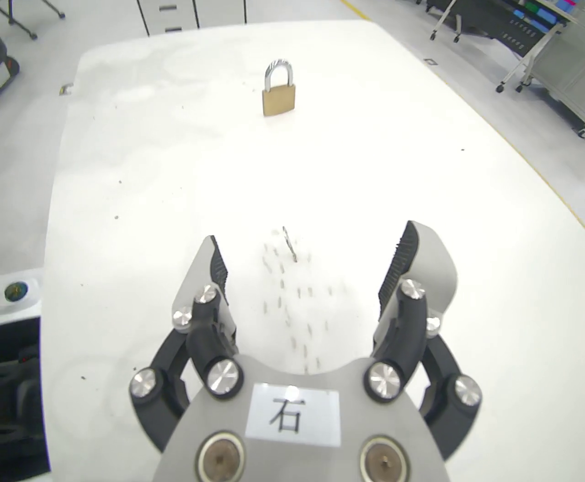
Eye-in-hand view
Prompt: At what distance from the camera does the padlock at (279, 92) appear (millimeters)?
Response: 278 mm

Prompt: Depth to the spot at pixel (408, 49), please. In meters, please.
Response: 2.12 m

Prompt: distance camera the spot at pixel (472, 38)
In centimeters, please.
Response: 254 cm

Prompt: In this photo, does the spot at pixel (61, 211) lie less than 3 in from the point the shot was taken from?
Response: no

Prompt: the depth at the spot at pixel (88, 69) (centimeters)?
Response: 34 cm

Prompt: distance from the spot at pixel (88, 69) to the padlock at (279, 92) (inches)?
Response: 14 in

